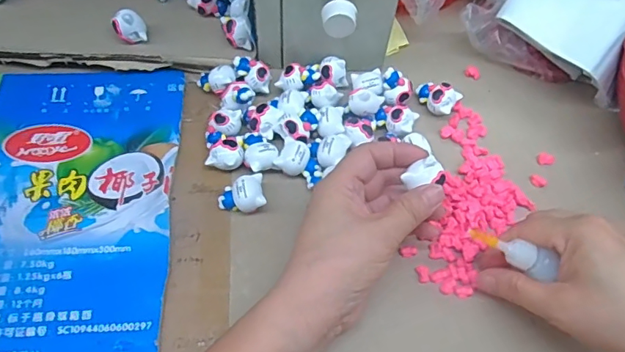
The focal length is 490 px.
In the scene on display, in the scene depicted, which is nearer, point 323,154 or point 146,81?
point 323,154

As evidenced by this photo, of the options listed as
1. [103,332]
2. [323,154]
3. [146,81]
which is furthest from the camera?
[146,81]

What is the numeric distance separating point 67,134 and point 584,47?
40.4 cm

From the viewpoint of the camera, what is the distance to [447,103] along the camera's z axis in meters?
0.396

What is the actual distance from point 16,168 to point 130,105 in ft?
0.310

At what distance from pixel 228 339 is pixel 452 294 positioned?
15.4 centimetres

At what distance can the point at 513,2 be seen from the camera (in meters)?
0.400

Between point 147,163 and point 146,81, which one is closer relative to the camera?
point 147,163

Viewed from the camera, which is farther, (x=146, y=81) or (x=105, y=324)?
(x=146, y=81)

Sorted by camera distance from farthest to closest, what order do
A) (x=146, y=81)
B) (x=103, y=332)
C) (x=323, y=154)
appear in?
(x=146, y=81) → (x=323, y=154) → (x=103, y=332)

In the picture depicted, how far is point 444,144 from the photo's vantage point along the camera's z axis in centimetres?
39.3

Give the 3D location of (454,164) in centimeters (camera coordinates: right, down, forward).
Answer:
(11.0, -0.9, 38.3)

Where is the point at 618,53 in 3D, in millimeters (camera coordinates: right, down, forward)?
(235, -94, 378)

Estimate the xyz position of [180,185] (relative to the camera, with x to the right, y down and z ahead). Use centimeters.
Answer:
(-9.7, 0.7, 36.4)

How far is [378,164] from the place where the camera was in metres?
0.319

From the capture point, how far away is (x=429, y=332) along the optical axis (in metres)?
0.325

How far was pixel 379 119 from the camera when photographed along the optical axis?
1.290ft

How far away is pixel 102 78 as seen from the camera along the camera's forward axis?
0.406m

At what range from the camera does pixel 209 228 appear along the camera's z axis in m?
0.348

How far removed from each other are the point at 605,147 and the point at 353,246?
0.828 ft

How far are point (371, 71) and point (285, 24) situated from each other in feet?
0.259

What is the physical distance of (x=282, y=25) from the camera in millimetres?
386

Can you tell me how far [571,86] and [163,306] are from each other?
37.5cm
